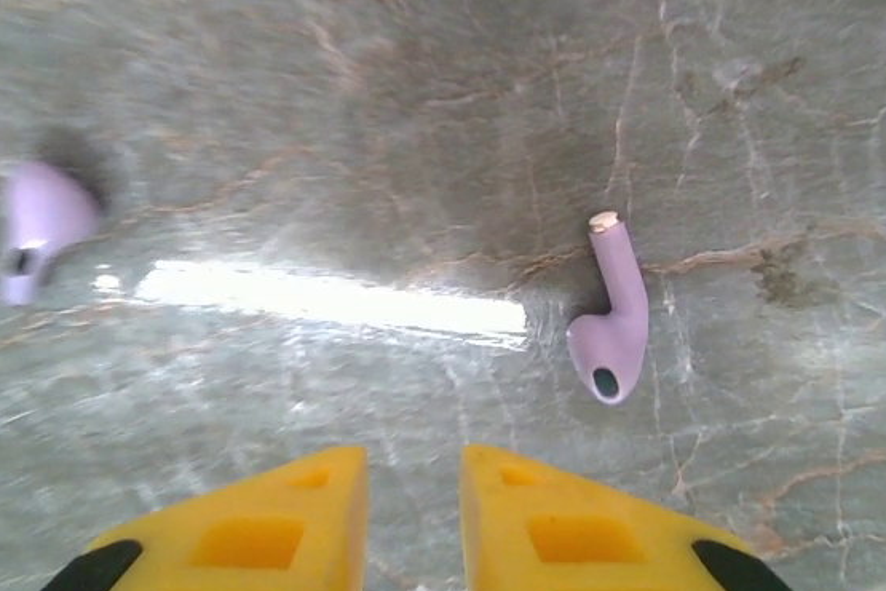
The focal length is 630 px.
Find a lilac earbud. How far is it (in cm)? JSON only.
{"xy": [607, 334], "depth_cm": 11.1}
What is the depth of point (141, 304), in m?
0.127
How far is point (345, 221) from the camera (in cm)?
11.5
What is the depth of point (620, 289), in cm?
11.1
